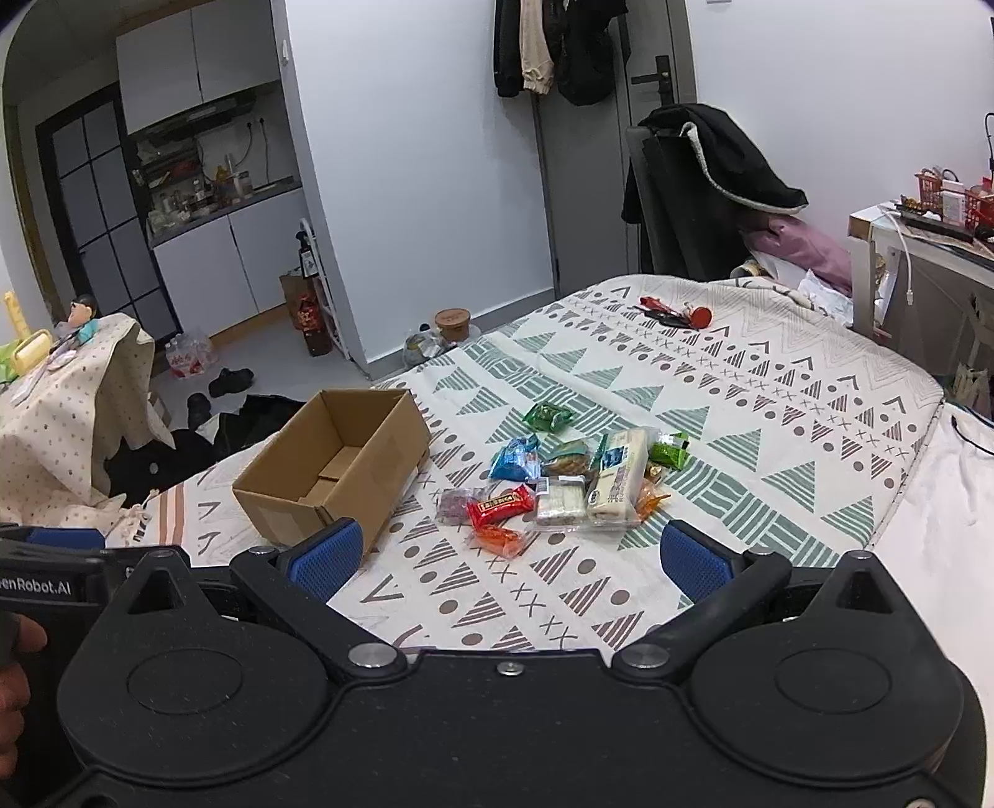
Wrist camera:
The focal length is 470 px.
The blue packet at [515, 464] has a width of 0.052 m.
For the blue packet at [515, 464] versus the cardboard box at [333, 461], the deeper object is the cardboard box.
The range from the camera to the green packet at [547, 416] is 0.596 m.
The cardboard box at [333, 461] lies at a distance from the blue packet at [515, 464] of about 0.276 m.
